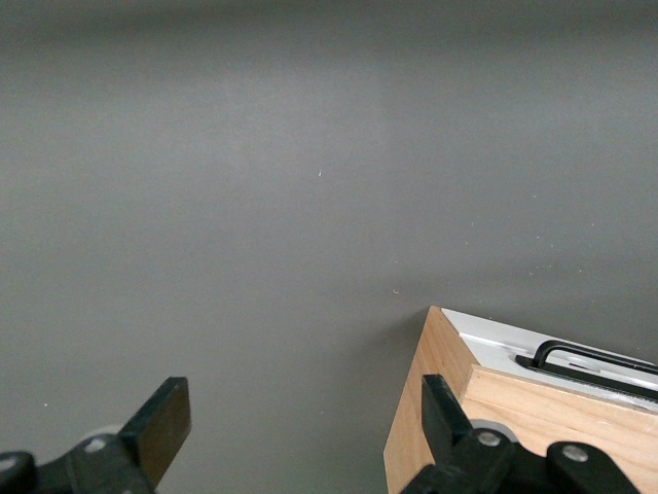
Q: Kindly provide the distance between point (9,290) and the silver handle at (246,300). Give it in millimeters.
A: There isn't a silver handle in this view.
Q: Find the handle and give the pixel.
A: (598,356)
